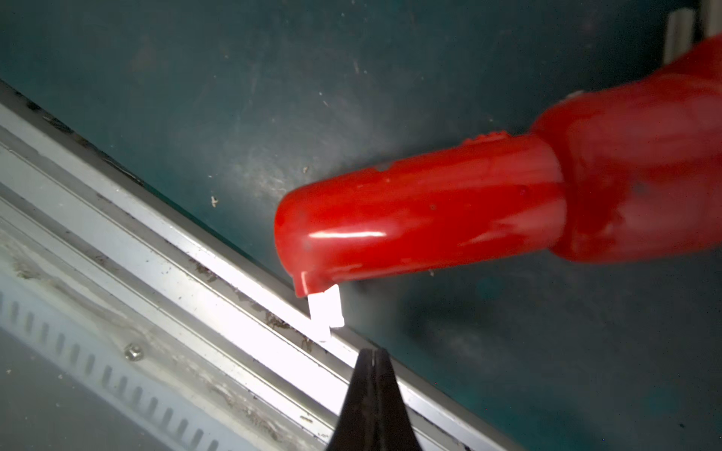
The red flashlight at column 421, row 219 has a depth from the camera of 7 centimeters.
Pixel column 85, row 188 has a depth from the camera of 13 centimeters.
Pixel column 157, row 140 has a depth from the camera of 12 centimeters.
